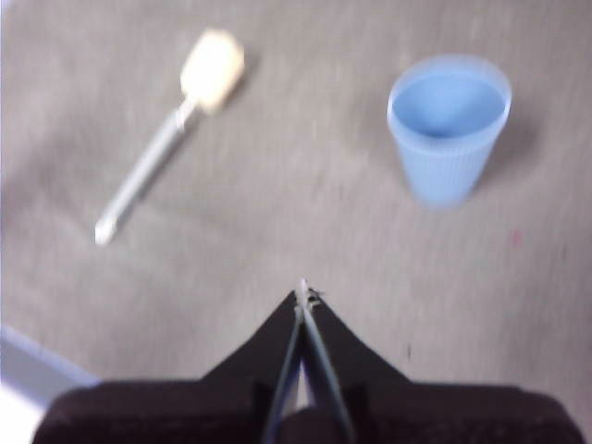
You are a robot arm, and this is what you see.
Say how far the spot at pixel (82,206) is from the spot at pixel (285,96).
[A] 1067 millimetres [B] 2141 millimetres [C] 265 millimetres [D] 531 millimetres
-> [C] 265 millimetres
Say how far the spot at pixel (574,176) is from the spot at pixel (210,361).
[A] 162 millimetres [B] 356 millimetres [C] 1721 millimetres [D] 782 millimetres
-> [B] 356 millimetres
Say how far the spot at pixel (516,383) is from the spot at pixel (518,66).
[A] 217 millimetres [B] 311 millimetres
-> [B] 311 millimetres
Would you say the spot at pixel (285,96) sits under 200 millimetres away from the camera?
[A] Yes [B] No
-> [B] No
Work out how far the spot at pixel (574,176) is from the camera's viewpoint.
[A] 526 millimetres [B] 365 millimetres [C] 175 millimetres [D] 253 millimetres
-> [B] 365 millimetres
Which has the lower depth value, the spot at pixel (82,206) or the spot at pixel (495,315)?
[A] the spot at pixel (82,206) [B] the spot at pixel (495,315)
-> [B] the spot at pixel (495,315)
